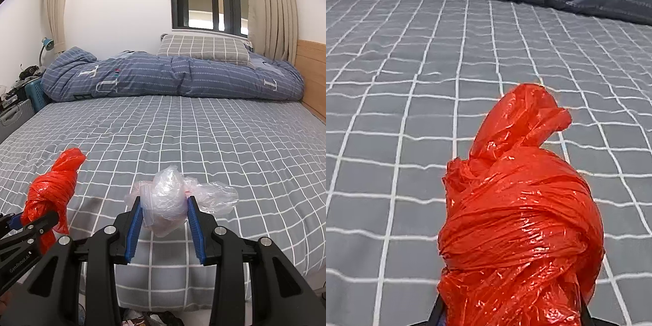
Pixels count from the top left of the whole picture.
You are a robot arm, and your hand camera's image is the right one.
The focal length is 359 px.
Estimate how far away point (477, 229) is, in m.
0.10
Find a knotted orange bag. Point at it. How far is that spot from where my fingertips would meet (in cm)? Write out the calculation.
Where the fingertips would meet: at (506, 306), depth: about 13.1 cm
Knotted orange bag: at (517, 273), depth: about 9.0 cm
Forward = object depth - fingertip depth = 9.0 - 13.1 = -4.1 cm
Right of the fingertips: about 0.3 cm
Down from the fingertips: about -1.9 cm
Distance = sqrt(forward^2 + right^2 + down^2) = sqrt((-4.1)^2 + 0.3^2 + (-1.9)^2) = 4.5 cm
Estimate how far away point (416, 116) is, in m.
0.33
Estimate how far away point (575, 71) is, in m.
0.47
